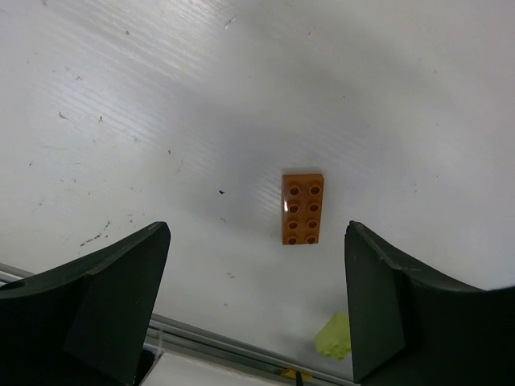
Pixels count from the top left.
the orange-brown brick seen at 302,189 grip opening (centimetres) = 3
the orange-brown brick seen at 302,189 depth (from camera) (centimetres) = 24
